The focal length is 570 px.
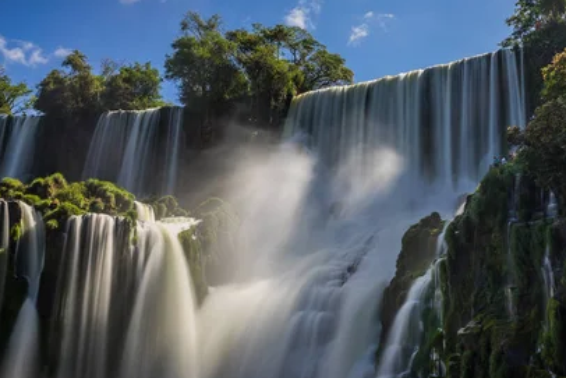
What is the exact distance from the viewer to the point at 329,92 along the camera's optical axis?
108ft

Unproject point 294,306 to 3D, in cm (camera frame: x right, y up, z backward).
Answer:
(41, -381, -1879)

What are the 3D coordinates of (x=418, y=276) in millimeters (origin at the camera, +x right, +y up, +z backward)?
(3696, -2383, -15258)

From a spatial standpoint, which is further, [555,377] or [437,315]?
[437,315]

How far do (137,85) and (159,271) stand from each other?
29.7 meters

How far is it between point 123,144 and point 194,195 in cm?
623

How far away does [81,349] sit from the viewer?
59.7 feet

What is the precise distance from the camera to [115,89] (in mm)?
42776

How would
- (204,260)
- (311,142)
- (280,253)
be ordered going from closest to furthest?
(204,260), (280,253), (311,142)

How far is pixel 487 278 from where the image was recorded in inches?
483

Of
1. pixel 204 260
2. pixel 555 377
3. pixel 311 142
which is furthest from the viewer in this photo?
pixel 311 142

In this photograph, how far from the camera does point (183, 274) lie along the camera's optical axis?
67.4 feet

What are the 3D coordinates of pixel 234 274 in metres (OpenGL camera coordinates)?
(-1.92, -3.43, -23.49)

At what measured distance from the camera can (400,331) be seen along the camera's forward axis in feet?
46.8

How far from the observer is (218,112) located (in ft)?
117

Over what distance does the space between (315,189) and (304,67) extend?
13.0 meters

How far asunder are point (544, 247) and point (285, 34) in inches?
1236

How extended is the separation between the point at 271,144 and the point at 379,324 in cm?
1957

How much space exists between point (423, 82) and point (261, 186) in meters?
10.7

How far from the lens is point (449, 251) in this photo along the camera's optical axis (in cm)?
1337

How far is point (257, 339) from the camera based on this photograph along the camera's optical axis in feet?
59.6

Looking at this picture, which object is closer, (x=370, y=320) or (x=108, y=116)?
(x=370, y=320)
